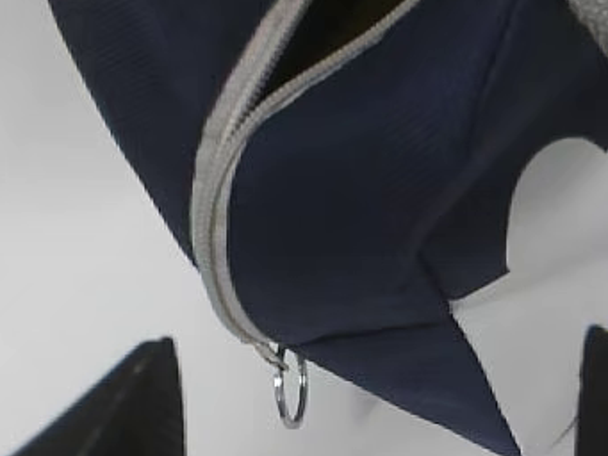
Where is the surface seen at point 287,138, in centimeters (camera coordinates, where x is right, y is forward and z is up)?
(-0.3, 18.0, 1.8)

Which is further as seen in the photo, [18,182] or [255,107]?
[18,182]

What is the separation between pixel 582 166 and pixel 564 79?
0.160 feet

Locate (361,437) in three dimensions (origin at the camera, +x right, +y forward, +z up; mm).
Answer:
(22, 329, -79)

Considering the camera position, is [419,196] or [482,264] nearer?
[419,196]

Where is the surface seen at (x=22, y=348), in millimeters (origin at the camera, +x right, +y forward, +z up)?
(-121, 396, -52)

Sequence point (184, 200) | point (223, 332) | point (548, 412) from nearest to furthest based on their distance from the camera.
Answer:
1. point (184, 200)
2. point (548, 412)
3. point (223, 332)

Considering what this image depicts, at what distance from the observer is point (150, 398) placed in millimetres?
106

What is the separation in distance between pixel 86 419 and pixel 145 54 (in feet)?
0.358

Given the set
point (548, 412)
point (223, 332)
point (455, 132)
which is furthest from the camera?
point (223, 332)

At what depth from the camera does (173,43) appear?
18.4 cm

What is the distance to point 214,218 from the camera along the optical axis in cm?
19.4

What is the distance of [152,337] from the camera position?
0.377 m

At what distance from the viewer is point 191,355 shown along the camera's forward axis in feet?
1.206

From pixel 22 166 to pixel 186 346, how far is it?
141 millimetres

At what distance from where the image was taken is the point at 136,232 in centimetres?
40.5

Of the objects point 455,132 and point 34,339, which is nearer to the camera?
point 455,132

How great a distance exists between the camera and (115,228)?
409mm

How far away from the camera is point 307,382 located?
345mm

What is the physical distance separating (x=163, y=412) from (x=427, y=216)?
0.275 feet

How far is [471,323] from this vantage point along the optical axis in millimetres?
254

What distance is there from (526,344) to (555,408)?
0.042 m
